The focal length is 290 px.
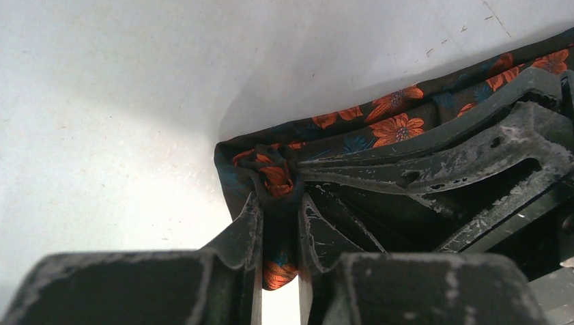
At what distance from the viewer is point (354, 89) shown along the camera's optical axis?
0.592 feet

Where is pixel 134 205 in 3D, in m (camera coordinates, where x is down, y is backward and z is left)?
(0.025, -0.168, 0.088)

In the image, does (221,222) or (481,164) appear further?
(221,222)

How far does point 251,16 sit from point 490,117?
4.44 inches

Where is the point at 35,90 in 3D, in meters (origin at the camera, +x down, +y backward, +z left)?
(-0.032, -0.129, 0.111)

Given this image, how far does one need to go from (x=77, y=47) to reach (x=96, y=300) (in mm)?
136

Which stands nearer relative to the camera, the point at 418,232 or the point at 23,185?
the point at 418,232

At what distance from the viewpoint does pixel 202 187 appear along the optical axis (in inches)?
6.98

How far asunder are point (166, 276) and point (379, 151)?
0.12 m

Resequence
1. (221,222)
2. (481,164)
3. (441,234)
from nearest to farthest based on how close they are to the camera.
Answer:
(481,164) → (441,234) → (221,222)

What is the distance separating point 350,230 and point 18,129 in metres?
0.16

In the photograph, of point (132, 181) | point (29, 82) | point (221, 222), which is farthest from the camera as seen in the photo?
point (221, 222)

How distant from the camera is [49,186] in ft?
0.49

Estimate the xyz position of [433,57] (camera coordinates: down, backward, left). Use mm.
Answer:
(-68, -188, -95)

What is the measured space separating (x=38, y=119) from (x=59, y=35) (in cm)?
4.0

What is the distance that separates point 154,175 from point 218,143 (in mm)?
40

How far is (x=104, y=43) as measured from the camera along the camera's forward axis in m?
0.13

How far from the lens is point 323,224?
9.9cm

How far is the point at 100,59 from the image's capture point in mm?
132

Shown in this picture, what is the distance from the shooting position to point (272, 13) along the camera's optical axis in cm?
14.6

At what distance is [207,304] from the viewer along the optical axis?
39 mm

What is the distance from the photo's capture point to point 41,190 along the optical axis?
0.486ft

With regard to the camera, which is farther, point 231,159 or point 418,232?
point 231,159
